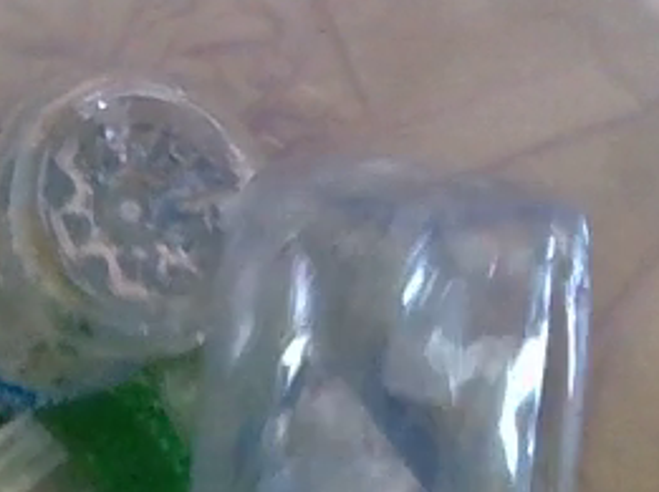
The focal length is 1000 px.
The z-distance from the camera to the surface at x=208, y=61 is 245 mm.
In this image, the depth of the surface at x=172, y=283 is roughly 205 mm.
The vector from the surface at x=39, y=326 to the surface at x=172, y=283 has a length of 30 mm.
